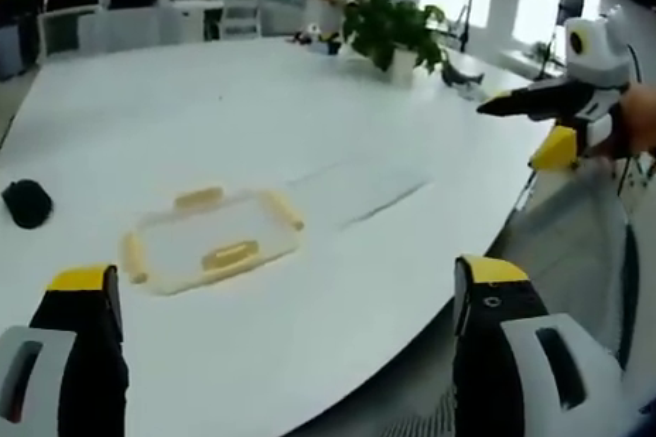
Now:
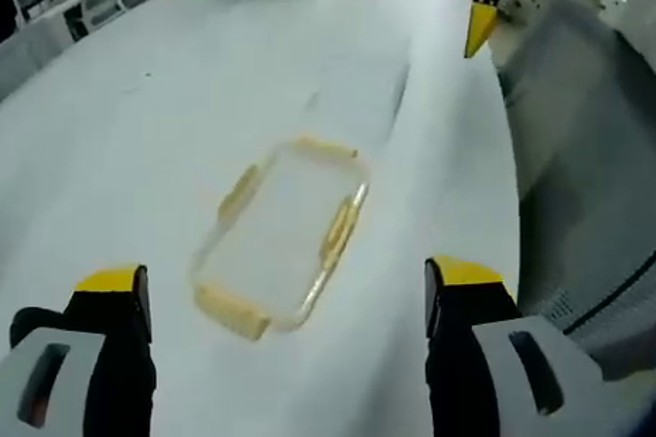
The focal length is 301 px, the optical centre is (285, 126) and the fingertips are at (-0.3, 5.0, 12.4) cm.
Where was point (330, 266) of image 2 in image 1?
[210, 277]
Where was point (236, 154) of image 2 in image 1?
[228, 177]
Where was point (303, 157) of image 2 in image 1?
[261, 207]
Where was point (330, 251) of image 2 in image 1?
[214, 266]
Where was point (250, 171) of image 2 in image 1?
[215, 191]
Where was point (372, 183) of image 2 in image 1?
[295, 252]
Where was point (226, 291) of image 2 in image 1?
[139, 245]
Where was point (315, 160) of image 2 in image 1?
[267, 214]
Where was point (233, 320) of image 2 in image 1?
[130, 262]
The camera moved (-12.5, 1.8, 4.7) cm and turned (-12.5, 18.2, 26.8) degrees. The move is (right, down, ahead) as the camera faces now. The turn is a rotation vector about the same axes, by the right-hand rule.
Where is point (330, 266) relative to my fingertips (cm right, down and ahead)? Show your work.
In image 1: (210, 277)
Lens distortion: large, but it has little effect on this depth
Corrected for the turn = (210, 277) rotated by (12.5, -18.2, -26.8) degrees = (179, 252)
Disparity in x = 179 − 330 = -151 px
Pixels from centre = 179 − 285 = -106 px
Depth = (focal length × move right − pixels from centre × move ahead) ÷ disparity = (301 × (-12.5) − (-106) × 4.7) ÷ (-151) = (-3762.5 − (-498.2)) ÷ (-151) = -3264.3 ÷ (-151) = 21.6 cm
Right of the camera ≈ 3.5 cm
Down from the camera ≈ 11.0 cm
Offset = (right, down, depth) − fingertips = (3.5, 11.0, 21.6) − (-0.3, 5.0, 12.4) = (3.8, 6.0, 9.2) cm
Is that point where the fingertips would close? no
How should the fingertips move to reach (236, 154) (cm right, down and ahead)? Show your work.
In image 1: (228, 177)
Lens distortion: small
Corrected for the turn = (228, 177) rotated by (12.5, -18.2, -26.8) degrees = (142, 160)
Disparity in x = 142 − 236 = -94 px
Pixels from centre = 142 − 285 = -143 px
Depth = (focal length × move right − pixels from centre × move ahead) ÷ disparity = (301 × (-12.5) − (-143) × 4.7) ÷ (-94) = (-3762.5 − (-672.1)) ÷ (-94) = -3090.4 ÷ (-94) = 32.9 cm
Right of the camera = (x − centre x) × depth ÷ focal length = (236 − 285) × 32.9 ÷ 301 = -5.4 cm
Down from the camera = (y − centre y) × depth ÷ focal length = (154 − 126) × 32.9 ÷ 301 = 3.1 cm
Offset = (right, down, depth) − fingertips = (-5.4, 3.1, 32.9) − (-0.3, 5.0, 12.4) = (-5.1, -1.9, 20.5) cm
Is that point where the fingertips would close? no
